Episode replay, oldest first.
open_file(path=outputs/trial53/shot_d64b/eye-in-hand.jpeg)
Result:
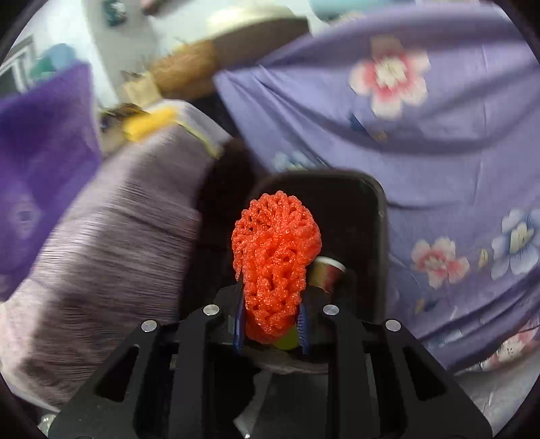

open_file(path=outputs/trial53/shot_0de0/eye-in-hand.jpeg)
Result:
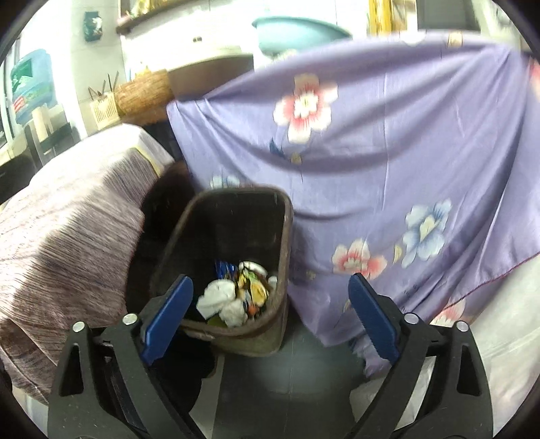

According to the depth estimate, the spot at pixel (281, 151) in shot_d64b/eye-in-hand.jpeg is 54.0 cm from the camera.
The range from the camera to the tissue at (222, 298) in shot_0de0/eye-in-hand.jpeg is 38.0 cm.
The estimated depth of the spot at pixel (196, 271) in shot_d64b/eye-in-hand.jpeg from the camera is 22.4 cm.
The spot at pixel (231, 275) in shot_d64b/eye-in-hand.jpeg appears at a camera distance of 27.3 cm.
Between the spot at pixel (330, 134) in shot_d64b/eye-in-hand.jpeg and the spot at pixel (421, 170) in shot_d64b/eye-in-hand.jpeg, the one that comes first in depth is the spot at pixel (421, 170) in shot_d64b/eye-in-hand.jpeg.
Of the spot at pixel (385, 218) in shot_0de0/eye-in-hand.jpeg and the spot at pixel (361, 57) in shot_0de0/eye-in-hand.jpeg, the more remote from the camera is the spot at pixel (385, 218) in shot_0de0/eye-in-hand.jpeg.
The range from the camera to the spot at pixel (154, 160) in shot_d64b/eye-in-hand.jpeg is 18.8 cm.
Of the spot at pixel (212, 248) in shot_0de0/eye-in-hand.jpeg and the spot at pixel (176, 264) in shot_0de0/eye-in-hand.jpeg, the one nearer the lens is the spot at pixel (176, 264) in shot_0de0/eye-in-hand.jpeg.
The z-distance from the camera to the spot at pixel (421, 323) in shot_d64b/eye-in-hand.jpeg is 34.1 cm.
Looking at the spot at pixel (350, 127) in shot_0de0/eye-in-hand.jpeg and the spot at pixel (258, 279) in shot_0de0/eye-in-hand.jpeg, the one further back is the spot at pixel (258, 279) in shot_0de0/eye-in-hand.jpeg.
